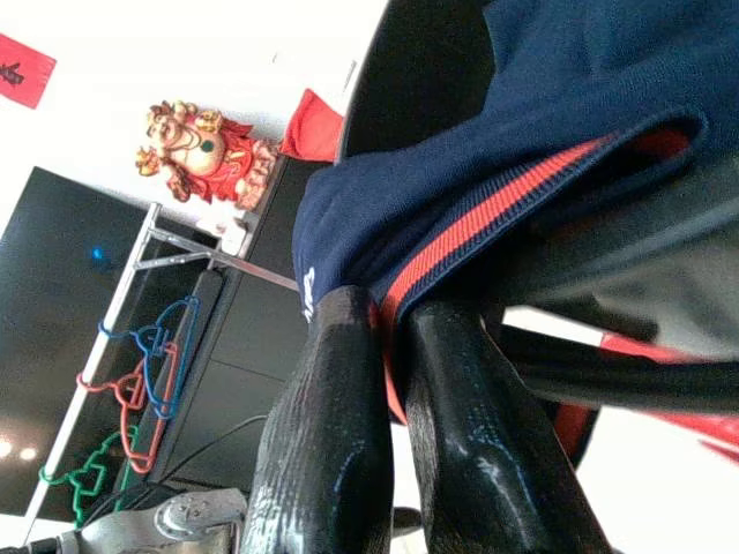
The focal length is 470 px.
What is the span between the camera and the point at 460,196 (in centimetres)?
9.7

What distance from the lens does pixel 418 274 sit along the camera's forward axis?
85 millimetres

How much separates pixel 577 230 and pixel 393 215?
4.0 cm

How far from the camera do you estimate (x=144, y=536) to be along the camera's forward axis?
30.8cm

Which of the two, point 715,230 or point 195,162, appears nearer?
point 715,230

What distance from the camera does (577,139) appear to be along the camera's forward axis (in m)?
0.086

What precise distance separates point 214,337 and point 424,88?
96.5 cm

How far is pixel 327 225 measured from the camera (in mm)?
128

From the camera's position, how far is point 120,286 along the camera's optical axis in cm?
84.5

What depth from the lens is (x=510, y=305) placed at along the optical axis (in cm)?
9.0

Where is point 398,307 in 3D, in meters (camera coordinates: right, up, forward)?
(0.005, -0.007, 0.084)

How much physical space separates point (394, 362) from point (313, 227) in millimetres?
68

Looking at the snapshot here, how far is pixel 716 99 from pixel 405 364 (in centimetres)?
6.8

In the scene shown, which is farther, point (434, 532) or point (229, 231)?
point (229, 231)

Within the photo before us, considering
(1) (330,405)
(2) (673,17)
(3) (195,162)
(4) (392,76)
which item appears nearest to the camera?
(1) (330,405)

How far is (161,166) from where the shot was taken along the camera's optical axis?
115.0 centimetres

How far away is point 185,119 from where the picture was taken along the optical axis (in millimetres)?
1177

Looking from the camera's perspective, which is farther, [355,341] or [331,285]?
[331,285]

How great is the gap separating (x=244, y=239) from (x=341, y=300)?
3.838 ft

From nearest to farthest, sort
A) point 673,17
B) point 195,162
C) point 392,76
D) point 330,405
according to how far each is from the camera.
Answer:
point 330,405 < point 673,17 < point 392,76 < point 195,162

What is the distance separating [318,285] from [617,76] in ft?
0.267

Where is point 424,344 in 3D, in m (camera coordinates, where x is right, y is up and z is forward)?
(0.008, -0.012, 0.073)

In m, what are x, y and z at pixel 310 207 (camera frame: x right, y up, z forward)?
(-0.020, 0.021, 0.152)
